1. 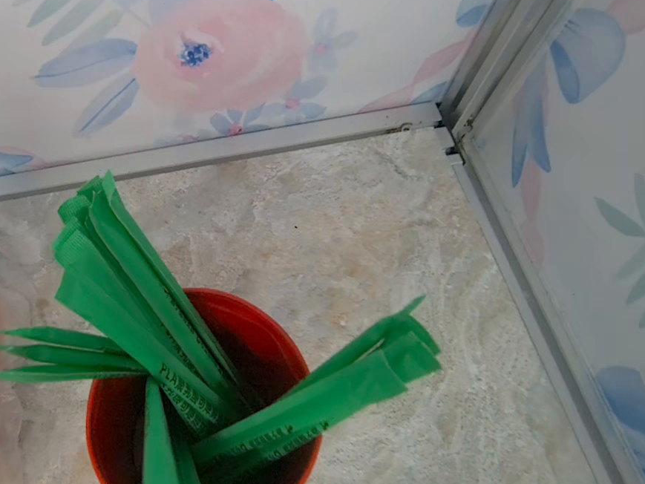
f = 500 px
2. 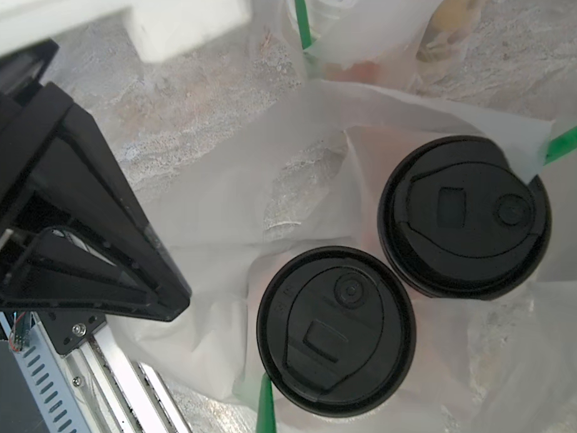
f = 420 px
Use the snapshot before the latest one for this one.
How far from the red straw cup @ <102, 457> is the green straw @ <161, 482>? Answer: I'd say 5.9 inches.
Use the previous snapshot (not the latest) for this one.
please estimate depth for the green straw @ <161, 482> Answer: 3.5 inches or so.
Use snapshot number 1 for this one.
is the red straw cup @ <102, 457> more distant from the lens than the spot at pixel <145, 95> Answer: no
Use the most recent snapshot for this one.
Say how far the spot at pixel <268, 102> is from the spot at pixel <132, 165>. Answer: Somewhere around 6.6 inches.
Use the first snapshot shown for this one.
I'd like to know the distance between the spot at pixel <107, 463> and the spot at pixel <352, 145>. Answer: It comes to 13.3 inches.
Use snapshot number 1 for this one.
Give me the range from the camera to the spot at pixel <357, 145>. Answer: Close to 18.8 inches.
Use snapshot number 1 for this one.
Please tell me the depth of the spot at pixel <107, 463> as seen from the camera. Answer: 8.4 inches.
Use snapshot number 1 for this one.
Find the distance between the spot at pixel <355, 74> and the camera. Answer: Maybe 18.7 inches.
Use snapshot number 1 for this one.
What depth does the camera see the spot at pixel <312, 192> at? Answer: The camera is 17.8 inches from the spot at pixel <312, 192>.
